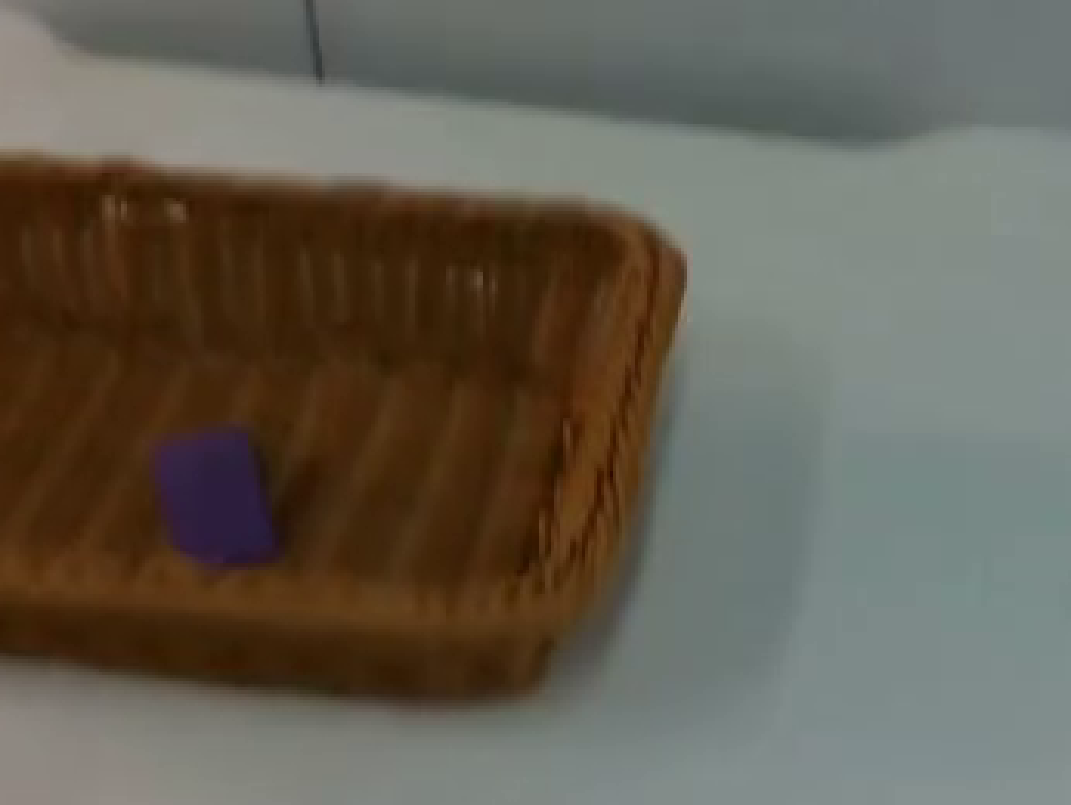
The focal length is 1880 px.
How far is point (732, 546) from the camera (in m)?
0.591
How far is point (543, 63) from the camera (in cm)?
81.8
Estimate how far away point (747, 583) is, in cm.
57.8
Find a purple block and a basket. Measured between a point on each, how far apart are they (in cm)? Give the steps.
Purple block: pixel (212, 493), depth ≈ 56.5 cm
Basket: pixel (592, 453), depth ≈ 54.0 cm
Gap in the image plane ≈ 11.6 cm
Depth gap = 56.5 − 54.0 = 2.5 cm
Distance = √(gap in the image plane² + depth gap²) = √(11.6² + 2.5²) = 11.9 cm
